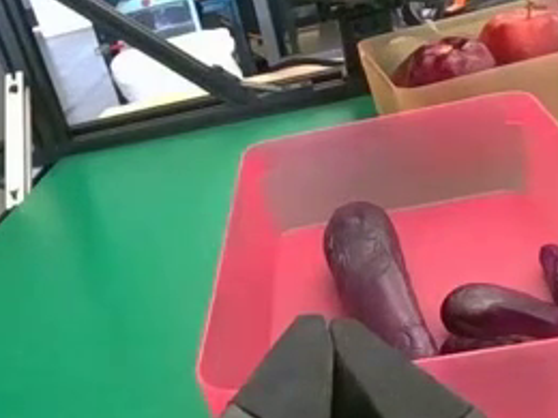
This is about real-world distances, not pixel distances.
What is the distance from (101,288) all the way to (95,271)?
3.1 cm

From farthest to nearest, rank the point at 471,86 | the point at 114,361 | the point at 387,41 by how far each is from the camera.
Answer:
the point at 387,41
the point at 471,86
the point at 114,361

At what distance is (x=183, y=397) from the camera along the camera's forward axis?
0.352 m

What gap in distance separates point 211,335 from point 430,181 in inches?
9.31

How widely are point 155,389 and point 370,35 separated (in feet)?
1.501

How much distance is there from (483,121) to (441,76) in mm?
79

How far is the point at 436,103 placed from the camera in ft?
1.623

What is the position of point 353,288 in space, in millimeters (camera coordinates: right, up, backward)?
(37, -41, -355)

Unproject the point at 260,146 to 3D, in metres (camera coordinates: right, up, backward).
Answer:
(-0.012, 0.041, -0.463)

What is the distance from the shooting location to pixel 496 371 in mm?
233

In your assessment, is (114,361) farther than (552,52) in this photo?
No

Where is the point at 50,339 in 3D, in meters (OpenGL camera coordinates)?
(-0.144, -0.082, -0.431)

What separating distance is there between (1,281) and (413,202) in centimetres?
31.4

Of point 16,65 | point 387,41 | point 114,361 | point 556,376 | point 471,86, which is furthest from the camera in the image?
point 16,65

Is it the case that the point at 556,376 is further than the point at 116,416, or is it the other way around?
the point at 116,416

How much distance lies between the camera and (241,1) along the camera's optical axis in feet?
9.158

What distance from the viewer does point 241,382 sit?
0.992 ft

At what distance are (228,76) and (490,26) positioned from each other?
29.5cm

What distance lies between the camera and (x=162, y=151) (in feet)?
2.382

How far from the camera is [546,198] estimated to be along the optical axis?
41.1cm

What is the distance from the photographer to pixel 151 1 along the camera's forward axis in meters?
2.690

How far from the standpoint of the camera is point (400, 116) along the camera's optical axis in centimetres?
45.1

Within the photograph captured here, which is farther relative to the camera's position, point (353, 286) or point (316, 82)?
point (316, 82)
